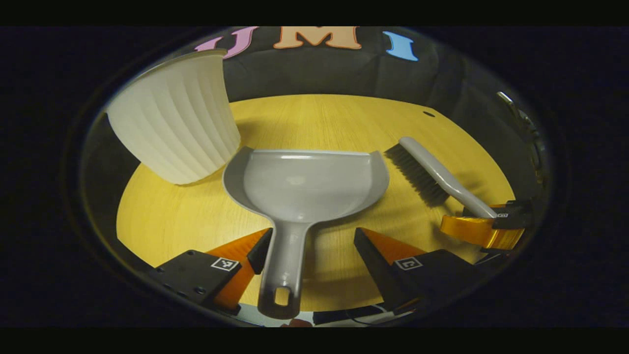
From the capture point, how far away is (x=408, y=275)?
0.168 feet

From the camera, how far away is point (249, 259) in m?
0.082

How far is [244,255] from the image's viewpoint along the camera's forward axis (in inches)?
3.23

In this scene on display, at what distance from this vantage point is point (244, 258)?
0.079 m

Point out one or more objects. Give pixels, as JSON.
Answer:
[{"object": "grey dustpan", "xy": [304, 187]}, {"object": "yellow desktop", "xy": [314, 118]}]

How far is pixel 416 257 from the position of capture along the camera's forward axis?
0.210 feet

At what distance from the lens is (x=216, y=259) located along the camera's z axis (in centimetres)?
6.7

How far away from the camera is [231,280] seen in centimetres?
5.5

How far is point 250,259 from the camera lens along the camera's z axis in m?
0.083
